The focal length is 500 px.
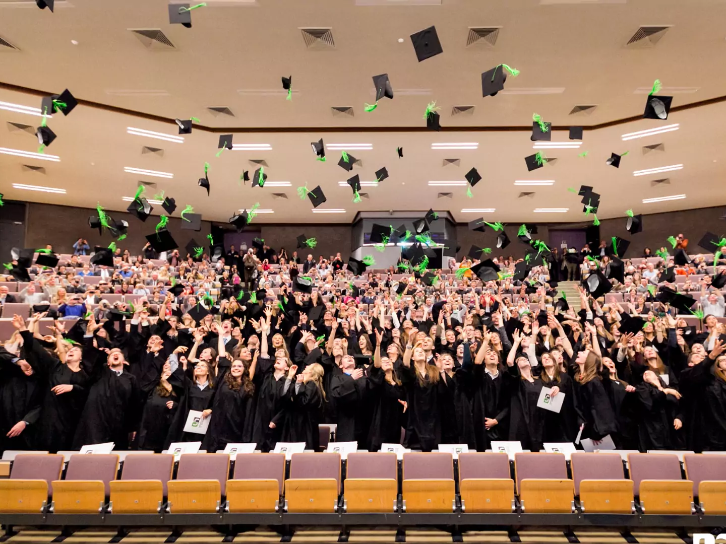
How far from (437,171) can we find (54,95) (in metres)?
8.99

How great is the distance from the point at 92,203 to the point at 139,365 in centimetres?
1365

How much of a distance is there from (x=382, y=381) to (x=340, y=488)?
45.7 inches

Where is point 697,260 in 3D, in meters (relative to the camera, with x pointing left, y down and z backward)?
(-9.38, -0.33, -13.33)

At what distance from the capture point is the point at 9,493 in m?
4.03

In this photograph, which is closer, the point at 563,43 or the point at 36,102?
the point at 563,43

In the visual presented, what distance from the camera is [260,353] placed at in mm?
5940

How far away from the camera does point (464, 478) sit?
12.9ft

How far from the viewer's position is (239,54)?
861cm

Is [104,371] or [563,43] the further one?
[563,43]

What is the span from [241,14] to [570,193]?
1201 cm

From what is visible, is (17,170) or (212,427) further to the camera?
(17,170)

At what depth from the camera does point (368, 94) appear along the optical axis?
32.6 feet

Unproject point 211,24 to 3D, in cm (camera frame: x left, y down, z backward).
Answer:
(228, -376, -777)

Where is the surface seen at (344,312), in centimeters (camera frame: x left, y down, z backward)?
(28, 64, -787)

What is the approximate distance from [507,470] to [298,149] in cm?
1049

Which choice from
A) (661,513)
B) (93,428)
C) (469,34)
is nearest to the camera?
(661,513)

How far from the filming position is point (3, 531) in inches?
172

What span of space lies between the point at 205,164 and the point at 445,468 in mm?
10958

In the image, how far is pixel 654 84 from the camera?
9.10 meters

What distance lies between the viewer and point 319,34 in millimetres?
7955

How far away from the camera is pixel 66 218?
17.8m

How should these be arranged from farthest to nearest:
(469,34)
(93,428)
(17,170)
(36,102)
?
(17,170), (36,102), (469,34), (93,428)
